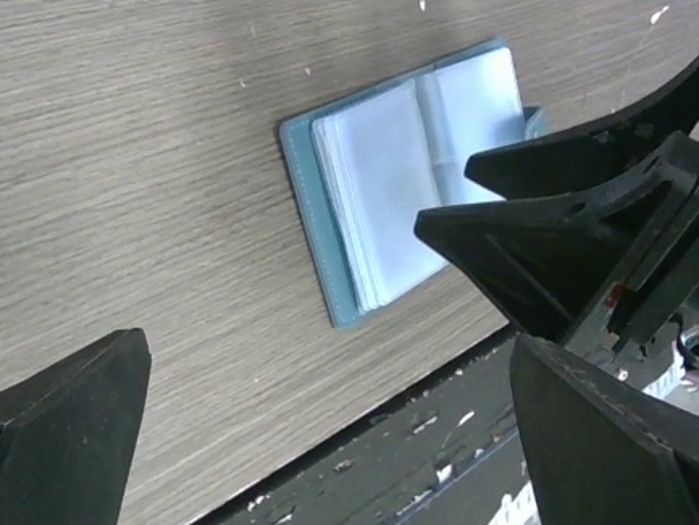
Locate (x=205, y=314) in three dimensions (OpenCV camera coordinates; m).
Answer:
(-0.061, 0.022, 0.296)

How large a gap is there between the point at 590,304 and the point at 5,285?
8.27 inches

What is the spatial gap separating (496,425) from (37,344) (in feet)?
0.914

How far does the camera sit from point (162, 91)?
27.2cm

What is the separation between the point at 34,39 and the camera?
0.788ft

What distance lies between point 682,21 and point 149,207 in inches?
17.08

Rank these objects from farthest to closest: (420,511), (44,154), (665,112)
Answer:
(420,511)
(665,112)
(44,154)

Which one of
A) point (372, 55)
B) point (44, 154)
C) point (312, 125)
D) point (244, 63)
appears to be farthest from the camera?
point (372, 55)

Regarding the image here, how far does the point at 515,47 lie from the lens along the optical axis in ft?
1.310

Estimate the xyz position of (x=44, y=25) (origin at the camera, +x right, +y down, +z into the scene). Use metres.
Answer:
(-0.107, -0.084, 0.241)

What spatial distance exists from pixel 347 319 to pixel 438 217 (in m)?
0.082

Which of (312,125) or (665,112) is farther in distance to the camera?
(312,125)

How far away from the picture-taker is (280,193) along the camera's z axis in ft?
1.024

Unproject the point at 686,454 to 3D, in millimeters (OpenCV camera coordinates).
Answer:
(38, 21, 78)

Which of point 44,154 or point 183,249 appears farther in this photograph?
point 183,249

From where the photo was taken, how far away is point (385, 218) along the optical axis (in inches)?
13.39

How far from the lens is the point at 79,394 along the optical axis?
0.354 feet

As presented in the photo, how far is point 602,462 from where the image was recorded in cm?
9.7

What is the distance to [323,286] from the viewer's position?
0.332 m

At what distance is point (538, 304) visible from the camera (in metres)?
0.279

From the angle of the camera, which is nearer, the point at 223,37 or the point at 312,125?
the point at 223,37

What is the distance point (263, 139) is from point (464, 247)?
0.098m

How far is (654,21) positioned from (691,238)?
325 millimetres
